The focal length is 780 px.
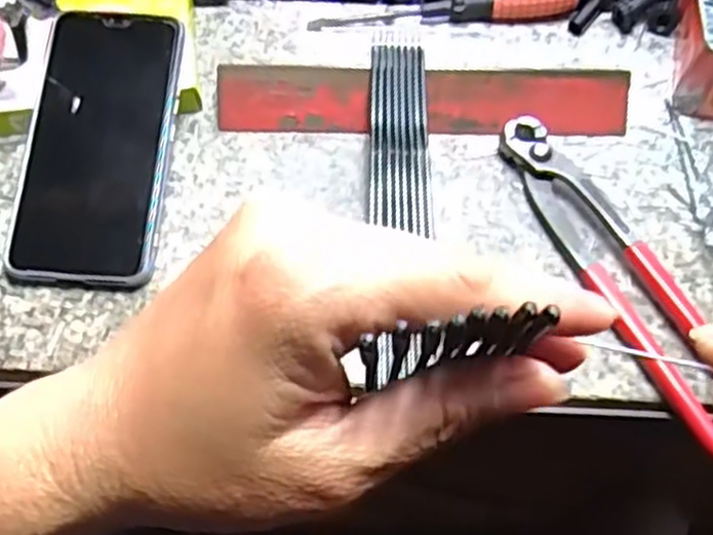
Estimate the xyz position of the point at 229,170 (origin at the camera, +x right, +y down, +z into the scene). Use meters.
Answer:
(-0.072, -0.054, 0.438)

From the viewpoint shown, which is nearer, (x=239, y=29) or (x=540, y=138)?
(x=540, y=138)

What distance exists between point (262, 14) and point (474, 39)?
0.448ft

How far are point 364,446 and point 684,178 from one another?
0.34 metres

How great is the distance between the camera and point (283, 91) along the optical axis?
1.451 ft

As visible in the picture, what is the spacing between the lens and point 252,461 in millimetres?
164

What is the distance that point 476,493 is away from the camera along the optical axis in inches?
37.13

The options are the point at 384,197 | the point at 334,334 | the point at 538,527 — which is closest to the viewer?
the point at 334,334

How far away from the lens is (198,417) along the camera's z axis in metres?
0.17

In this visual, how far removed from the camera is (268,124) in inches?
17.65

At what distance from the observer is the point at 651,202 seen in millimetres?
431

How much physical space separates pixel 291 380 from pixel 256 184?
0.28 m

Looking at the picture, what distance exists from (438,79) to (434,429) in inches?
12.18

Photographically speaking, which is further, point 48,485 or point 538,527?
point 538,527

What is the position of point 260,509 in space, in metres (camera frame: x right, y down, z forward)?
(-0.021, 0.053, 0.169)

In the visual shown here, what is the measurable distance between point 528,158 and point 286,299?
0.985 feet

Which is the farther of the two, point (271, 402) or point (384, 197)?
point (384, 197)

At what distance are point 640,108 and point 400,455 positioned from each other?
363 mm

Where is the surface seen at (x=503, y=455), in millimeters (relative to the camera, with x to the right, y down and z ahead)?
(176, 225, 931)

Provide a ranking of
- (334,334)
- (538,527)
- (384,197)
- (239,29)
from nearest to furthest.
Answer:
(334,334), (384,197), (239,29), (538,527)

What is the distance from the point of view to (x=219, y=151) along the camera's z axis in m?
0.45

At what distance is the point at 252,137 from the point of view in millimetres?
449

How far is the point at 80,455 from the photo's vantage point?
0.18 meters
